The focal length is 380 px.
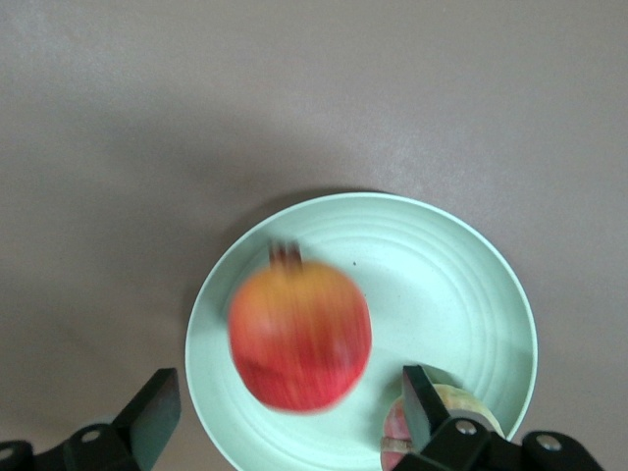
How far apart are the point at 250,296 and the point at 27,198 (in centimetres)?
17.8

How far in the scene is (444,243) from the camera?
0.236m

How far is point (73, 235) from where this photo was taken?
0.249 metres

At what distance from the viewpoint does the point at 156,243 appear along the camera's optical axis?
24.8 cm

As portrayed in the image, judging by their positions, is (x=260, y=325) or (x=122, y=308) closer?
(x=260, y=325)

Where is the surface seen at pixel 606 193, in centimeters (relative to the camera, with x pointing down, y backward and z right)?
(-2.7, -23.8, 18.4)

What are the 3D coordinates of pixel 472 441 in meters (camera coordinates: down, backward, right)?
(0.053, -0.098, 0.041)

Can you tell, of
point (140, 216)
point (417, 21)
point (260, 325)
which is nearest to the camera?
point (260, 325)

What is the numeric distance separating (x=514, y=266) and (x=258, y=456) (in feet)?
0.705

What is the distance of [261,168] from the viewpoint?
0.784 ft

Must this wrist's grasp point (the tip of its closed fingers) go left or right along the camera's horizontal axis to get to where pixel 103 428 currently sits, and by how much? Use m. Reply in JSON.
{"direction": "left", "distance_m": 0.050}

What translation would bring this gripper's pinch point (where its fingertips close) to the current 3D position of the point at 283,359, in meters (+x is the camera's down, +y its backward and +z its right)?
(-0.004, -0.008, -0.004)

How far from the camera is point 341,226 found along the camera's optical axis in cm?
23.6

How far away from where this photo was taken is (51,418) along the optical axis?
0.883ft

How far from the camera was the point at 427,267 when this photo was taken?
0.243 metres

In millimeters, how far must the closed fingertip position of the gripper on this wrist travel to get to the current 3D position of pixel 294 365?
8

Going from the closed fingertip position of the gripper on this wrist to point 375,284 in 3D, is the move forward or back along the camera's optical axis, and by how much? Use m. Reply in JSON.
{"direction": "forward", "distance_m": 0.083}

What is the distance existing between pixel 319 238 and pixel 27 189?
0.192m

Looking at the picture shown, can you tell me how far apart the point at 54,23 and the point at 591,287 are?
14.83 inches

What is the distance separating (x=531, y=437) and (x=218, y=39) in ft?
0.800

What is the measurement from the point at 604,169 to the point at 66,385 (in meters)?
0.388

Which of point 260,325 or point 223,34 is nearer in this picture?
point 260,325

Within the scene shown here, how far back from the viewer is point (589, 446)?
0.265m

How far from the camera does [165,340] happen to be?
259 millimetres

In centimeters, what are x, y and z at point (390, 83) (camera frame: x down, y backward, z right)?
(-9.3, -23.0, 4.5)

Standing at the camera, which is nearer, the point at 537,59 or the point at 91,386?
the point at 537,59

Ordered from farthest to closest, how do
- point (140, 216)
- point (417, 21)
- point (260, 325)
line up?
point (140, 216), point (417, 21), point (260, 325)
